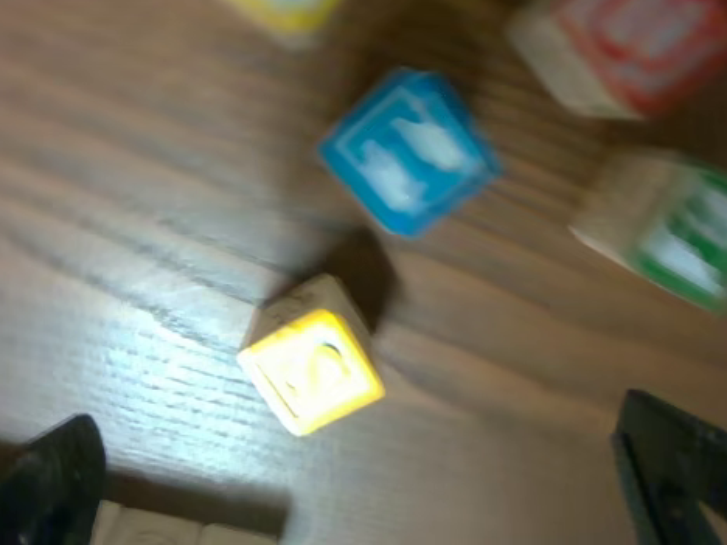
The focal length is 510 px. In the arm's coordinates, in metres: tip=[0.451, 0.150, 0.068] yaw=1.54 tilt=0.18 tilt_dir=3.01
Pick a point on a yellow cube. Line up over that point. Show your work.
Yellow cube: at (313, 371)
Where the gripper would land: (343, 355)
Offset right in the image ≈ -0.008 m
Offset up in the image ≈ -0.005 m
Image right, in the arm's axes = (cos(yaw), sin(yaw)) = (cos(1.54), sin(1.54)) = (0.031, 1.000)
Image up, in the arm's axes = (-sin(yaw), cos(yaw)) = (-1.000, 0.031)
Move = offset right × image right + offset up × image up = -0.008 × (0.031, 1.000) + (-0.005) × (-1.000, 0.031) = (0.005, -0.008) m
Goal = tip + move = (0.451, 0.150) + (0.005, -0.008) = (0.456, 0.142) m
Length of the move = √(0.005² + (-0.008)²) = 0.009 m
Lined up to begin with (within 0.02 m)? 0.009 < 0.02, so yes
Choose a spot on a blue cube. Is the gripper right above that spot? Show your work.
Blue cube: at (409, 148)
Where the gripper would land: (343, 355)
Offset right in the image ≈ 0.015 m
Offset up in the image ≈ 0.053 m
Image right, in the arm's axes = (cos(yaw), sin(yaw)) = (cos(1.54), sin(1.54)) = (0.031, 1.000)
Image up, in the arm's axes = (-sin(yaw), cos(yaw)) = (-1.000, 0.031)
Move = offset right × image right + offset up × image up = 0.015 × (0.031, 1.000) + 0.053 × (-1.000, 0.031) = (-0.053, 0.017) m
Goal = tip + move = (0.451, 0.150) + (-0.053, 0.017) = (0.398, 0.167) m
Length of the move = √((-0.053)² + 0.017²) = 0.056 m
Lined up (within 0.02 m)? 0.056 ≥ 0.02, so no
